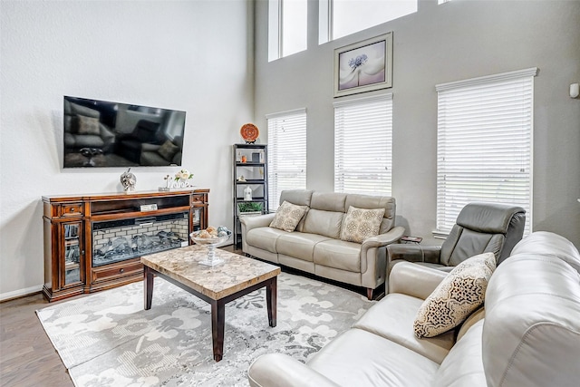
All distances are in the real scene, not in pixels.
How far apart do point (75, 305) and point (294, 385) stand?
2.90 meters

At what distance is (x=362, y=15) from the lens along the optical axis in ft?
14.1

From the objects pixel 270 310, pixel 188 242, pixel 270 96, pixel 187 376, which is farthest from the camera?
pixel 270 96

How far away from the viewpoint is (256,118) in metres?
5.64

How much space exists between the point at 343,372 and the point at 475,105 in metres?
3.19

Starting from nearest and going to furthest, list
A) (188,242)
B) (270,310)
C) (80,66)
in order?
(270,310) → (80,66) → (188,242)

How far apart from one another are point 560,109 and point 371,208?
6.67 feet

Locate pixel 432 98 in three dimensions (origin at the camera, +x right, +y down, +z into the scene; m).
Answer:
(1.68, -1.12, 3.58)

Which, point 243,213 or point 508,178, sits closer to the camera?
point 508,178

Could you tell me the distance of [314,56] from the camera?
469 centimetres

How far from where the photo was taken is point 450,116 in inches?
137

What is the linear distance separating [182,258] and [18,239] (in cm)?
199

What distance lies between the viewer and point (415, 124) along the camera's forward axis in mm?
3727

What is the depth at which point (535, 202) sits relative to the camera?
2.99 m

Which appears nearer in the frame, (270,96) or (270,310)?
(270,310)

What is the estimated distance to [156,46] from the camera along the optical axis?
4270 mm

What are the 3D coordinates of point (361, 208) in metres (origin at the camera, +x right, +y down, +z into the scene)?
(0.90, 0.19, 3.85)

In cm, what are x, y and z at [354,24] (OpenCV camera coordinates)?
(93, -242, 437)

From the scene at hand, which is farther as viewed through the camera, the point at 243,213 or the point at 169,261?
the point at 243,213

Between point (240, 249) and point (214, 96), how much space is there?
255 cm

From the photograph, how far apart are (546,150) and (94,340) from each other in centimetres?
429

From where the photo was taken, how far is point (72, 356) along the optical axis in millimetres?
2164

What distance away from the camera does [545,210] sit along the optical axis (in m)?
2.95
